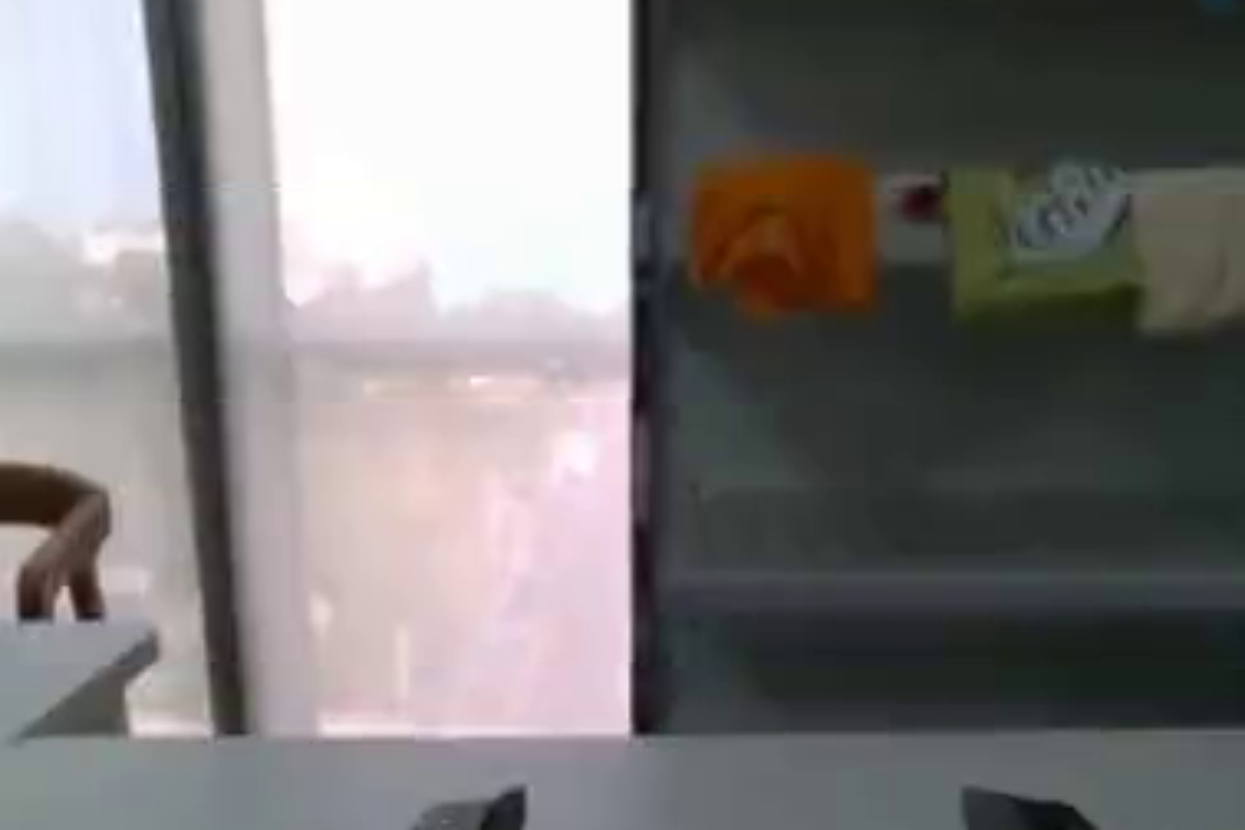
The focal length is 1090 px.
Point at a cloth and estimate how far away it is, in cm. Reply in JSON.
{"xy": [785, 212], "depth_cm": 106.2}
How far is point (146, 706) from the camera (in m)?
1.85
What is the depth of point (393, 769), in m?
0.57
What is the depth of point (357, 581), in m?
1.76
